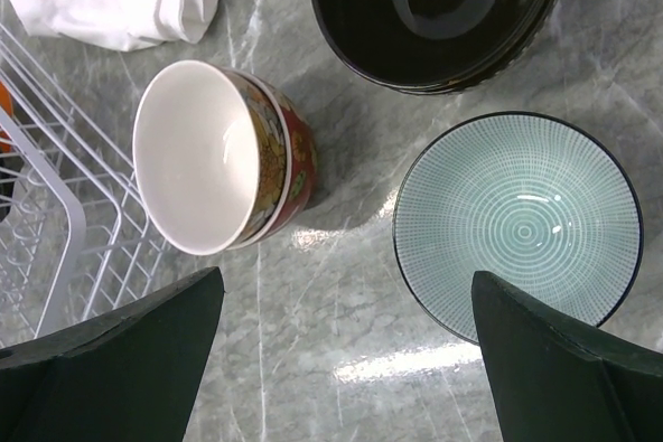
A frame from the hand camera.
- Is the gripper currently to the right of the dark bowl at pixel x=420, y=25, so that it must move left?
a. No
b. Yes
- a
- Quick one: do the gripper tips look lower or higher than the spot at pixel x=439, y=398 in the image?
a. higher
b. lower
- a
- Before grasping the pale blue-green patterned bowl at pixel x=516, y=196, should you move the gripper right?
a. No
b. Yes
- b
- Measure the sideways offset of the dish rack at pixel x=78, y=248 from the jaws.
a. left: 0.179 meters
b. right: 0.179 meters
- a
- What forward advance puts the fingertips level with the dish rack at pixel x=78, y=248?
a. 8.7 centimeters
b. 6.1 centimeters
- a
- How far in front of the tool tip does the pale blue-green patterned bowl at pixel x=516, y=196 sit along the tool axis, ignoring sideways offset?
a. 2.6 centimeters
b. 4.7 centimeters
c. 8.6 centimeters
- c
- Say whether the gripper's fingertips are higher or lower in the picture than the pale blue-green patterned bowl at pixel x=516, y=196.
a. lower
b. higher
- a
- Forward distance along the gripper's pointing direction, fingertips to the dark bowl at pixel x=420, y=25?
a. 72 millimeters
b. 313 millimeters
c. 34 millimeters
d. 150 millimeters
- d
